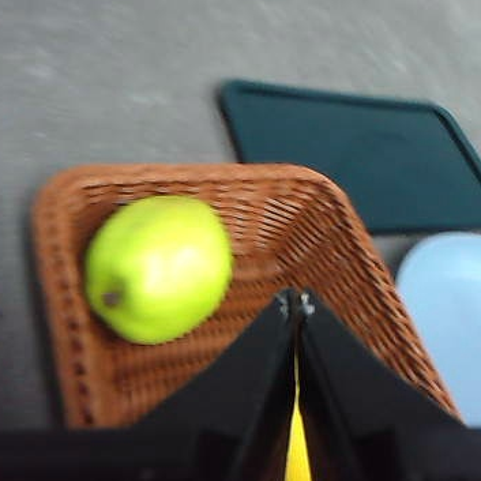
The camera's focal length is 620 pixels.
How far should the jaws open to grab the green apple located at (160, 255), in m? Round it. about 0.07 m
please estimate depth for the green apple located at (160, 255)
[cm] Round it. about 30 cm
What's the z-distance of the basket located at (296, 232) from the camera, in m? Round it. about 0.42 m
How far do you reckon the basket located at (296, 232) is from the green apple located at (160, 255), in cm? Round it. about 14 cm
